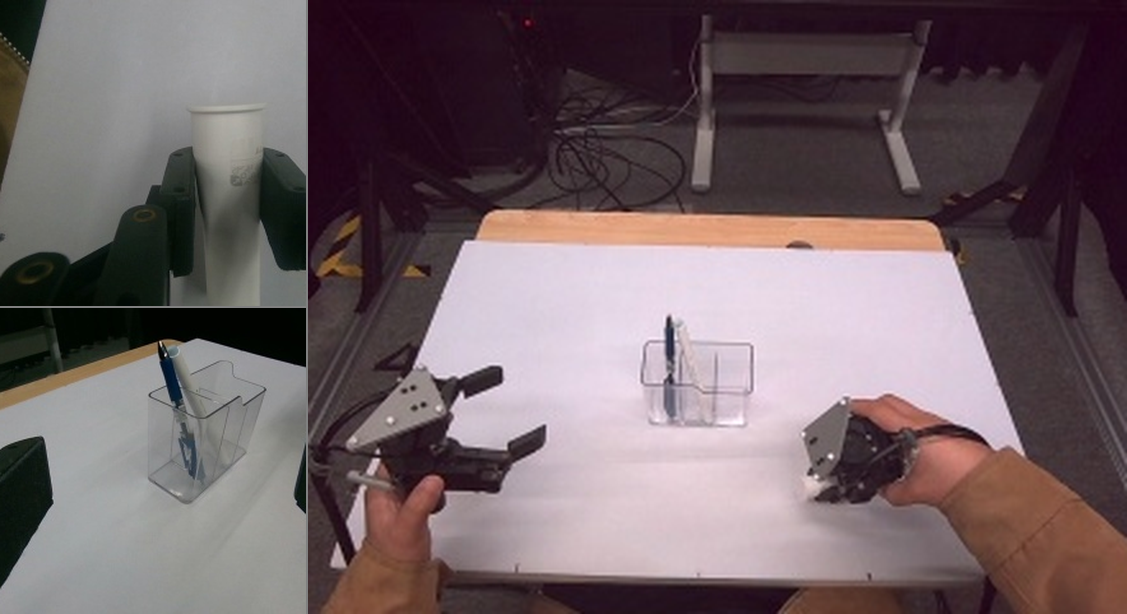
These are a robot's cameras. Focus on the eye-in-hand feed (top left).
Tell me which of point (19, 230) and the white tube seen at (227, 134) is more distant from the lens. Point (19, 230)
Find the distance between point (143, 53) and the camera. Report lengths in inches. 5.1 inches
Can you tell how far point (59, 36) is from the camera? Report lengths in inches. 5.3 inches
